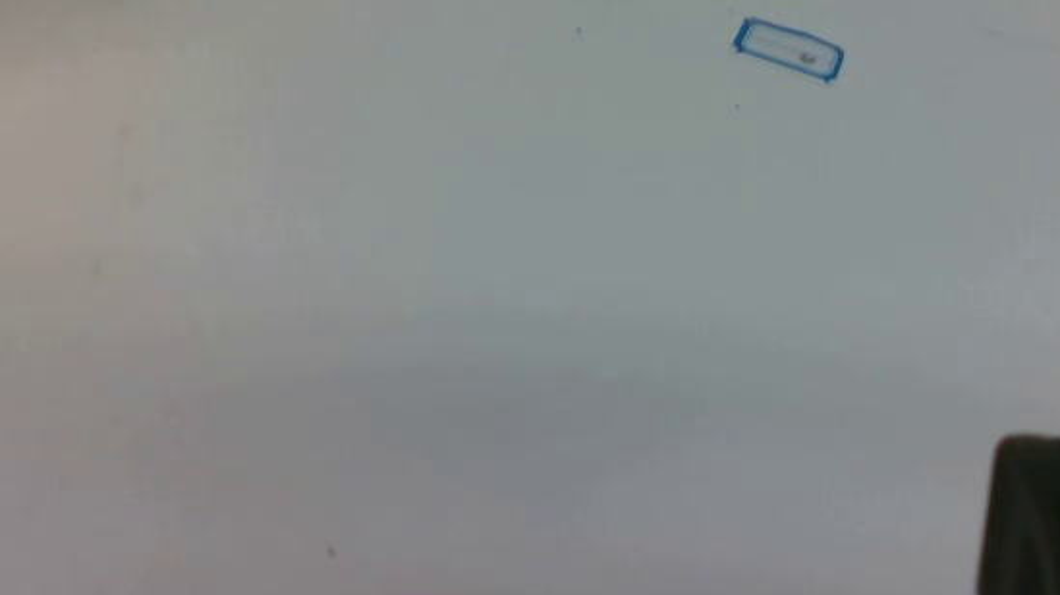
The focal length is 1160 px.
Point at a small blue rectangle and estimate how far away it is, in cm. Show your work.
Position in the image: (786, 51)
Opposite edges: (738, 31), (841, 66)
Span in pixels = √((841 − 738)² + (66 − 31)²) = 109 px
Actual span ≈ 3.8 cm
Distance = focal length × actual span ÷ span in pixels = 1160 × 3.8 ÷ 109 = 40.4 cm
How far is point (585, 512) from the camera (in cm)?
26.9
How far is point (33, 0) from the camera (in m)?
0.358
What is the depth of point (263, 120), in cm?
34.0
